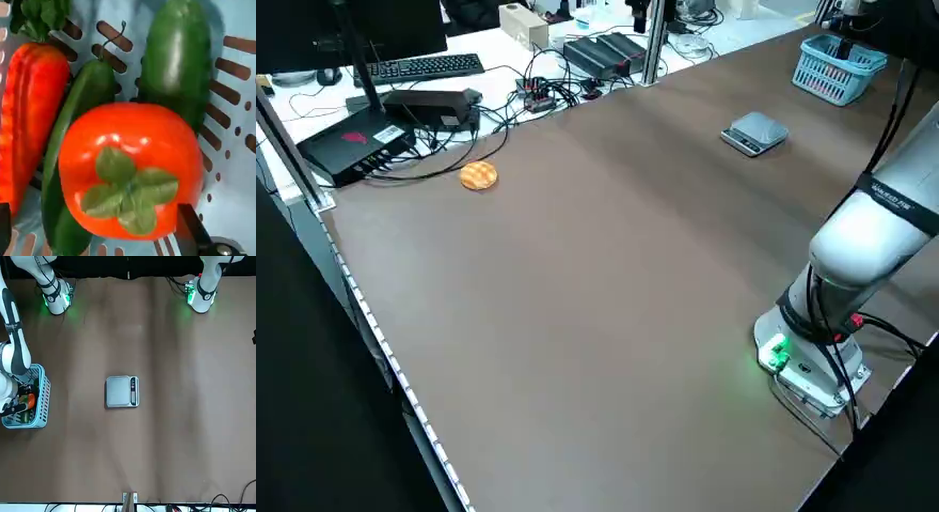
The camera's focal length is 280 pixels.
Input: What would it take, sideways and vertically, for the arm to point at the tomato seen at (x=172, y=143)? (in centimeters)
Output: 4.3 right / 3.4 up
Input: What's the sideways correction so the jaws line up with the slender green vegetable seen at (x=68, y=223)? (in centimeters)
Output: 2.3 left
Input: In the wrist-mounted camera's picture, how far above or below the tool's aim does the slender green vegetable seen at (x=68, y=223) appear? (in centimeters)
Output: 3.5 down
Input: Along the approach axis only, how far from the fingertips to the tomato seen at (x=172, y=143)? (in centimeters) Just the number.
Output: 0.6
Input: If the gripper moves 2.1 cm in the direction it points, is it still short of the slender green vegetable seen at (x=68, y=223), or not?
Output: yes
